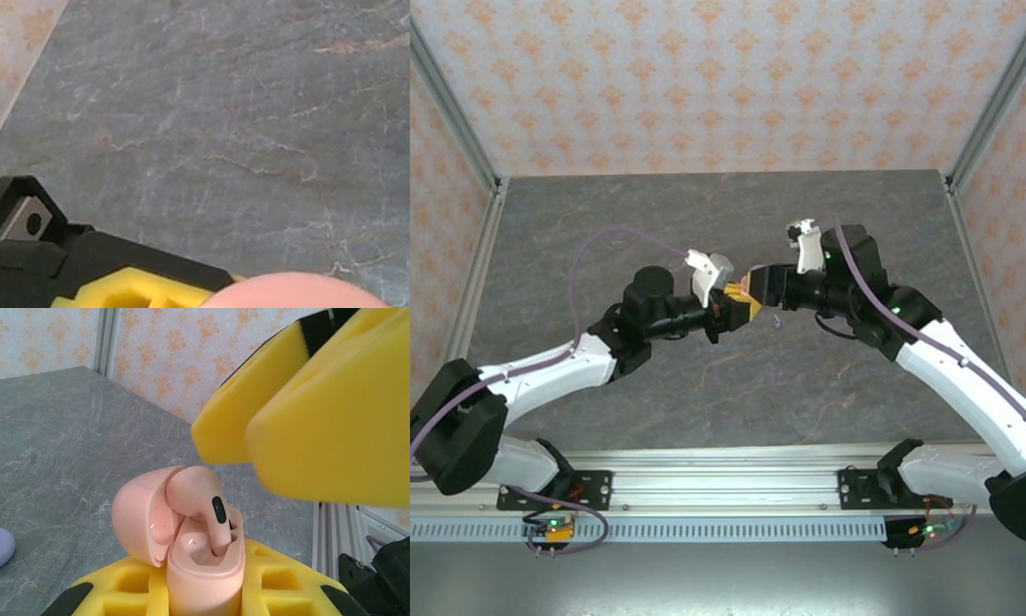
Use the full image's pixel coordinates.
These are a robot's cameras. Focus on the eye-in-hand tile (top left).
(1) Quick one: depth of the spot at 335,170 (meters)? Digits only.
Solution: 0.417
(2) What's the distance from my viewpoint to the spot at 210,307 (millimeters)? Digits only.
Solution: 114
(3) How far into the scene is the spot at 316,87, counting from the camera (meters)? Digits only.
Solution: 0.455
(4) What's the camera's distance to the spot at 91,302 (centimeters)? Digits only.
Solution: 13.7
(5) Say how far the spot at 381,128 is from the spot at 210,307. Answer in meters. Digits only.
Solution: 0.319
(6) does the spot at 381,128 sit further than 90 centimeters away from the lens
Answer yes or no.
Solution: no
